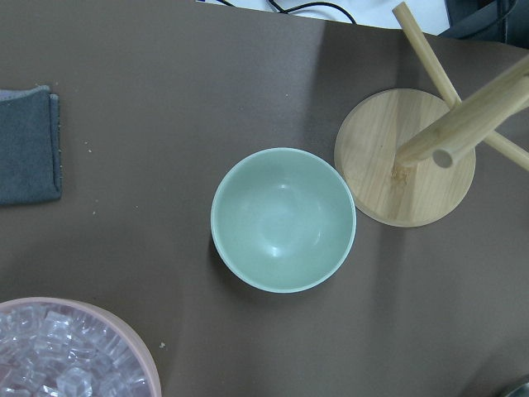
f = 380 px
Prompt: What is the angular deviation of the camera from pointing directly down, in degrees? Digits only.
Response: 7

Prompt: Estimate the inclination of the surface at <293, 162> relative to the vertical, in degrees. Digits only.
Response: 33

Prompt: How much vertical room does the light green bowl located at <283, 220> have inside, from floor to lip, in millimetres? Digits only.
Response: 48

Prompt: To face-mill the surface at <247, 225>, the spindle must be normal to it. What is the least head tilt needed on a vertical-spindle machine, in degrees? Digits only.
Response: 28

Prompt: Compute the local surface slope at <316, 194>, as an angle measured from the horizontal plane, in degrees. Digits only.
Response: 52

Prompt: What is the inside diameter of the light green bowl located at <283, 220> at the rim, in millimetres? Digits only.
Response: 126

